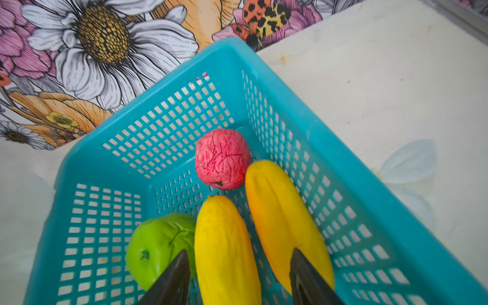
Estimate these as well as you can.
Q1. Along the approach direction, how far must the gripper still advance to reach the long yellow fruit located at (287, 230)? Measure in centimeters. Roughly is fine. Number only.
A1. 4

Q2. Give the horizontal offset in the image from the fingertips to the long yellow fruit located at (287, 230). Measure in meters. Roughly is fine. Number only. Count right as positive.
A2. +0.04

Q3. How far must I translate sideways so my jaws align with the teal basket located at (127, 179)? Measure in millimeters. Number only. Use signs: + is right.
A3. -174

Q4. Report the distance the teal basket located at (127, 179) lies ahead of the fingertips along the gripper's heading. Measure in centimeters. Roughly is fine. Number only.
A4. 16

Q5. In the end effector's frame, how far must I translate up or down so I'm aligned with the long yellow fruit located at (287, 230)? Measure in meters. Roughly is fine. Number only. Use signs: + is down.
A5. +0.02

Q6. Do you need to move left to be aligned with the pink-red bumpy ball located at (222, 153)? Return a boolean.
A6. true

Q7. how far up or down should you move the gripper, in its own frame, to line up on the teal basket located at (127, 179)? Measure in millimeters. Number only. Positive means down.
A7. +55

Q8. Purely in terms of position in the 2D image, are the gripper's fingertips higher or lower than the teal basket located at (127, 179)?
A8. lower

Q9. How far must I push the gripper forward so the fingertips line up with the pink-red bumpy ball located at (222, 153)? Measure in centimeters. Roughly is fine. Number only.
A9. 11

